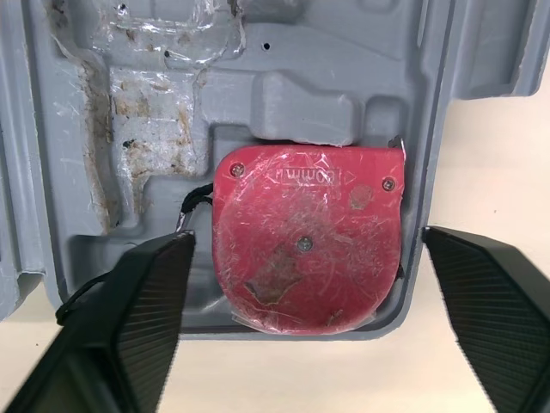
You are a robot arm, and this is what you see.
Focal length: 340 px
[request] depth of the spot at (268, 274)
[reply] 99mm
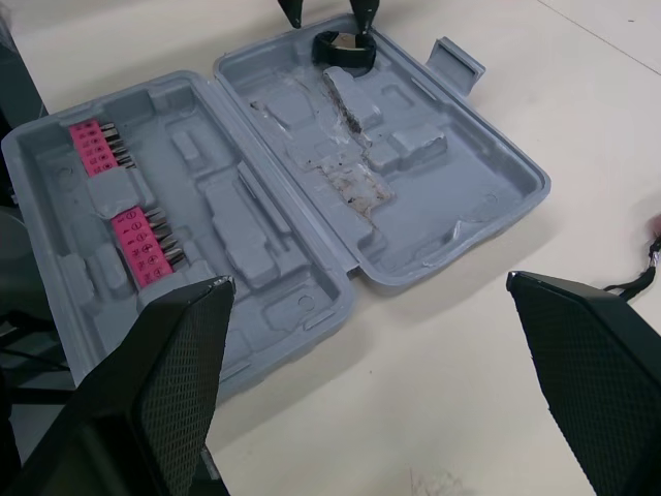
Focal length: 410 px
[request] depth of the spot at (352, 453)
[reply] 169mm
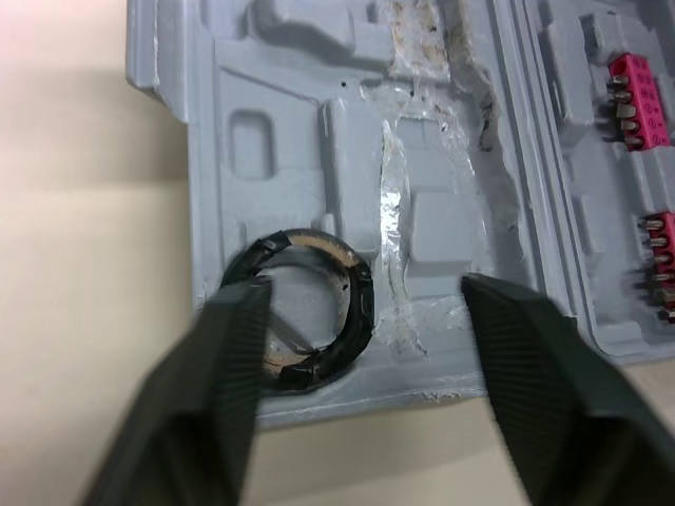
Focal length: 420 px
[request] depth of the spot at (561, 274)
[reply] 151mm
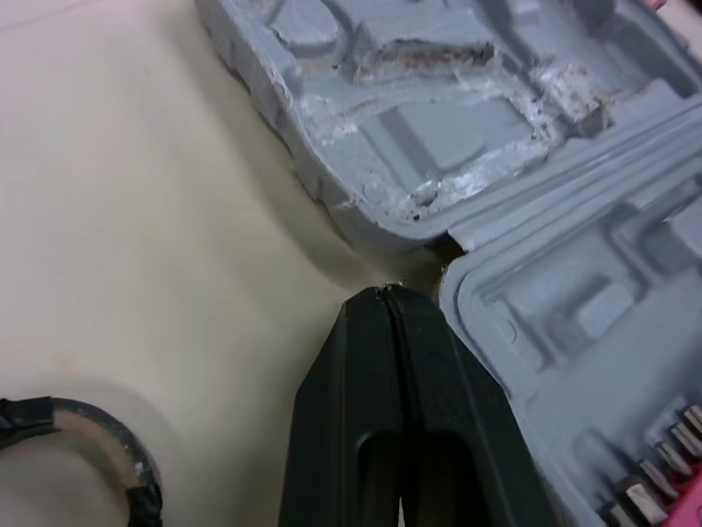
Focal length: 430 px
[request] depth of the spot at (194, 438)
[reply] 88mm
